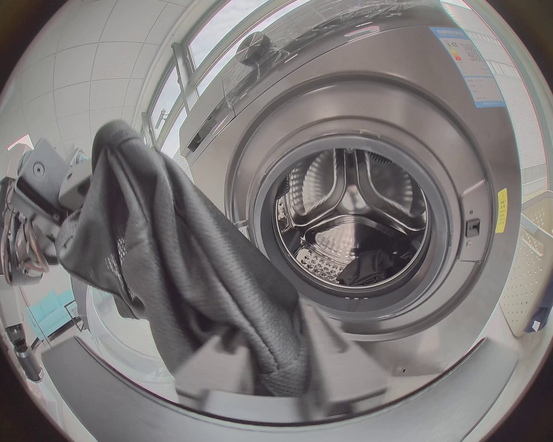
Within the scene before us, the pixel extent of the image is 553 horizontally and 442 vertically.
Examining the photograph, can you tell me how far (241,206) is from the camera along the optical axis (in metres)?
0.29

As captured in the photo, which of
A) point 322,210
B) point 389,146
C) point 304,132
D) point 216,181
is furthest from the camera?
point 322,210

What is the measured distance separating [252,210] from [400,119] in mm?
254

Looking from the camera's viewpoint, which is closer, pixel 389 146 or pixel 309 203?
pixel 389 146

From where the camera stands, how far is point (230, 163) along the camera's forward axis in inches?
10.00

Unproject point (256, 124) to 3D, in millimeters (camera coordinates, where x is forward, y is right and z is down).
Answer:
(200, -30, -145)

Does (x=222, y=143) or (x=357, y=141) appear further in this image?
(x=222, y=143)

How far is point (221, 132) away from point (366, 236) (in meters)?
0.49

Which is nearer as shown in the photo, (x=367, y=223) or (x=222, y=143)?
(x=222, y=143)

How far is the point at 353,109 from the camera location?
13.4 centimetres

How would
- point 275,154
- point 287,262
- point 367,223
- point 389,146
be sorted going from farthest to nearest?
1. point 367,223
2. point 287,262
3. point 275,154
4. point 389,146

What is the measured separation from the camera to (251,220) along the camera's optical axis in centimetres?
28.5

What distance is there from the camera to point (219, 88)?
0.650 feet

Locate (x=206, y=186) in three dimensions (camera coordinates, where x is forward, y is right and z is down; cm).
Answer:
(32.0, -16.3, -7.9)

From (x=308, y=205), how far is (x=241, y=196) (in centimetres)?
31.7

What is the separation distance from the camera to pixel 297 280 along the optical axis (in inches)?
12.80

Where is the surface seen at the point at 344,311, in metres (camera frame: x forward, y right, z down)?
(0.246, 0.130, 0.175)

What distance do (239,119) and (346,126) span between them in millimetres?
161

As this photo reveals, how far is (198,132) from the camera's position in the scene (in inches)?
10.20

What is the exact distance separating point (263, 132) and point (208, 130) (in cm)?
13.0

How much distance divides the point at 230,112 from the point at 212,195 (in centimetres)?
17.6

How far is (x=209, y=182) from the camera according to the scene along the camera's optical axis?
0.31 meters

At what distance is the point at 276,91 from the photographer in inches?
6.35
